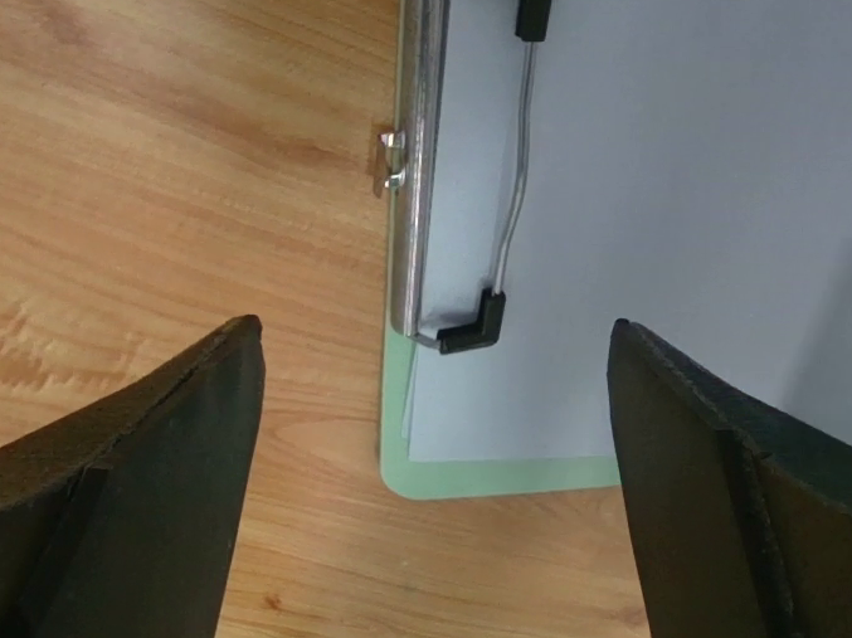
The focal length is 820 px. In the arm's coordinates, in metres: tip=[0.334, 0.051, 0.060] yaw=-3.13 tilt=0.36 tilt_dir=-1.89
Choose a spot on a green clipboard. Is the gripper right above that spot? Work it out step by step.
Green clipboard: pixel (419, 480)
Where the gripper would land: (410, 211)
Gap right in the image ~ 0.003 m
Gap up in the image ~ -0.095 m
Image right, in the arm's axes = (cos(yaw), sin(yaw)) = (cos(-3.13), sin(-3.13)) = (-1.000, -0.012)
Image up, in the arm's axes = (-sin(yaw), cos(yaw)) = (0.012, -1.000)
Move = gap right * image right + gap up * image up = 0.003 * (-1.000, -0.012) + (-0.095) * (0.012, -1.000) = (-0.004, 0.095) m
New position = tip + move = (0.334, 0.051) + (-0.004, 0.095) = (0.330, 0.146) m
Length of the move = sqrt((-0.004)**2 + 0.095**2) = 0.095 m
Lined up (within 0.02 m)? 0.095 >= 0.02, so no
